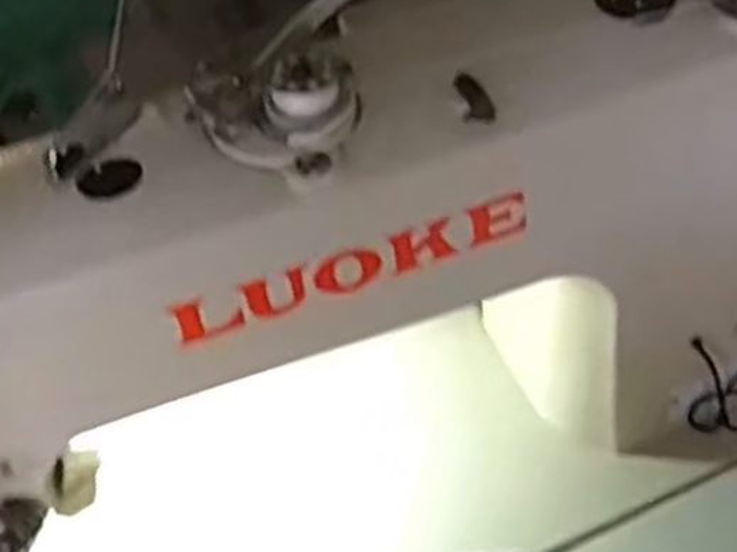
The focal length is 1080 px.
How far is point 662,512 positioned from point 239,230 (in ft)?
0.850

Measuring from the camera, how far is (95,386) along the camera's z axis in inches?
14.62

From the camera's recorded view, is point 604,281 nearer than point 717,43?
No

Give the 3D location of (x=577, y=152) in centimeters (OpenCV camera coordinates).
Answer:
(7.3, -4.3, 37.3)

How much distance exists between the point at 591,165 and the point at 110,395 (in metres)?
0.183

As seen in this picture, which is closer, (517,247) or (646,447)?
(517,247)

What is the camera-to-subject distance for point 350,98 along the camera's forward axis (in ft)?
1.205

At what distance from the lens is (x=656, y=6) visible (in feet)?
1.296

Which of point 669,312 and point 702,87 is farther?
point 669,312

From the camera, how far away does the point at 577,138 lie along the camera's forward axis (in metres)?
0.371

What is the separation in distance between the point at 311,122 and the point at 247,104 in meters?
0.025

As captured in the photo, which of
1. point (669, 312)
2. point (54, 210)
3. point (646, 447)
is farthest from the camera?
point (646, 447)

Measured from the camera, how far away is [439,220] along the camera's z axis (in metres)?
0.372

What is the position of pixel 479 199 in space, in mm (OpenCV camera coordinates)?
(39, -27, 373)

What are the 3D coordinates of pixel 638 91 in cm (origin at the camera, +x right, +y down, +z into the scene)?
(9.5, -6.5, 37.1)

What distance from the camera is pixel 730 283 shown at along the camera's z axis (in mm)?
469

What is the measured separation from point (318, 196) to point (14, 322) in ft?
0.332

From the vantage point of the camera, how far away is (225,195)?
35.8 centimetres

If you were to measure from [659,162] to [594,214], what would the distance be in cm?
3.1

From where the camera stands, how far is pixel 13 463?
38.1 centimetres

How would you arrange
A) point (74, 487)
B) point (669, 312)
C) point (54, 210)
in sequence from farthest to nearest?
point (669, 312), point (74, 487), point (54, 210)

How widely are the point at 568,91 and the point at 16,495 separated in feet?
0.776

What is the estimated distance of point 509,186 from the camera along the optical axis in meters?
0.374
